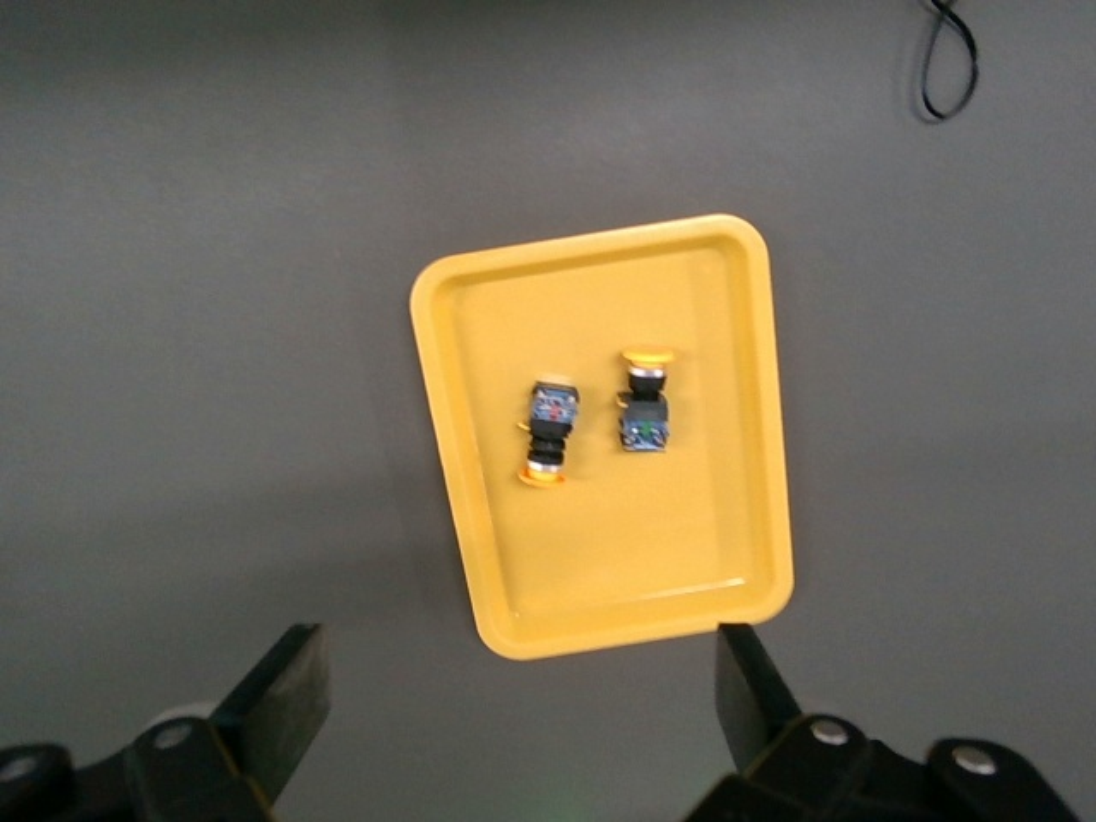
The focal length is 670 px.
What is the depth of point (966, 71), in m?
0.489
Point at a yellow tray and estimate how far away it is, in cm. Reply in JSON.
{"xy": [653, 547], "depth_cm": 56.9}
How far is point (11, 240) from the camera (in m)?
0.497
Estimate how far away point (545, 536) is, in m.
0.562
